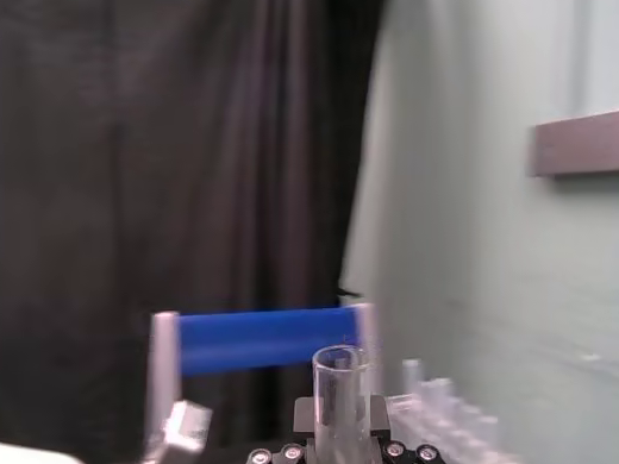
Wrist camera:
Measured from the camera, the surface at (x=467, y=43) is 87.9 centimetres away.
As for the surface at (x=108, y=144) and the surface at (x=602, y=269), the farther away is the surface at (x=108, y=144).
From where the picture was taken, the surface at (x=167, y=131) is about 112.6 centimetres away.
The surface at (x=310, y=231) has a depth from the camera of 105.3 centimetres.
